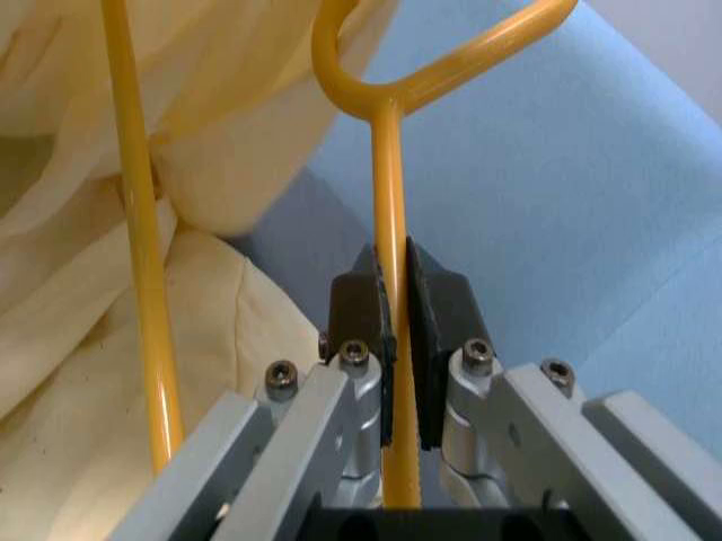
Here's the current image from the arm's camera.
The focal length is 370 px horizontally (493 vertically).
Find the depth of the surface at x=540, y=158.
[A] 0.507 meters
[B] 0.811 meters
A
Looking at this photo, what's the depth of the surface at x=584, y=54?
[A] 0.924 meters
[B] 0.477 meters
B
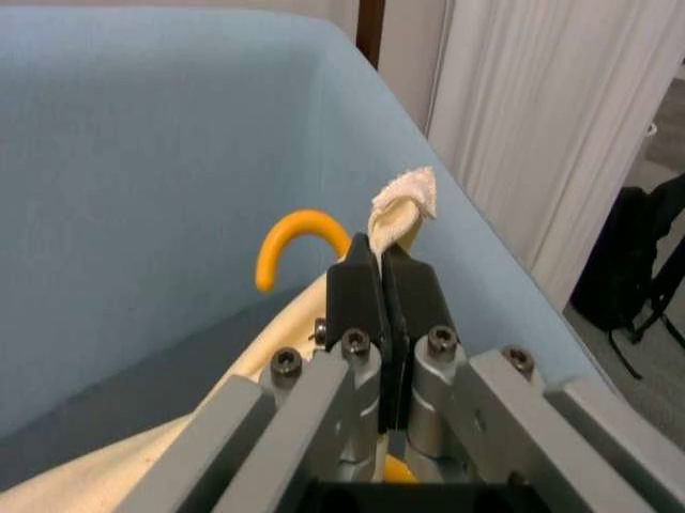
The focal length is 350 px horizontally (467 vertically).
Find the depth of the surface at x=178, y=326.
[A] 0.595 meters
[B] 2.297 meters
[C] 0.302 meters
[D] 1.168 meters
A
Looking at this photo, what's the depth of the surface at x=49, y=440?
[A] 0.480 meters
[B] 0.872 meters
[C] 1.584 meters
A
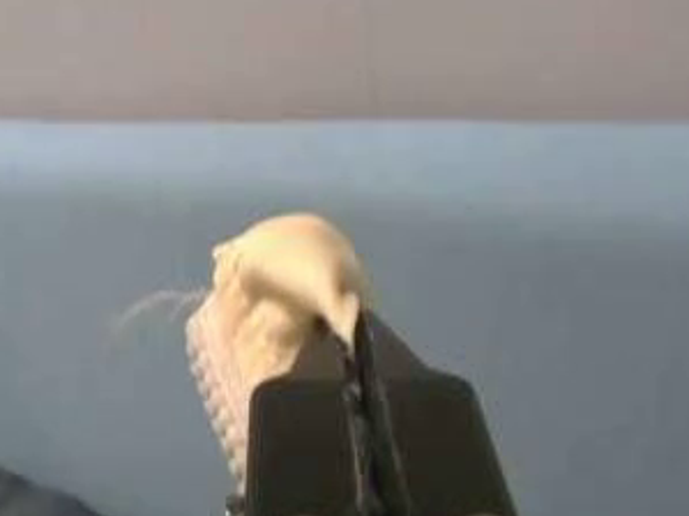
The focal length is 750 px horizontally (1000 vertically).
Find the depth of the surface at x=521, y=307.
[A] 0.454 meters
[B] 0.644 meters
B
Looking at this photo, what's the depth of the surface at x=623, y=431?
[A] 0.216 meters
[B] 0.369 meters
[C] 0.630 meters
C
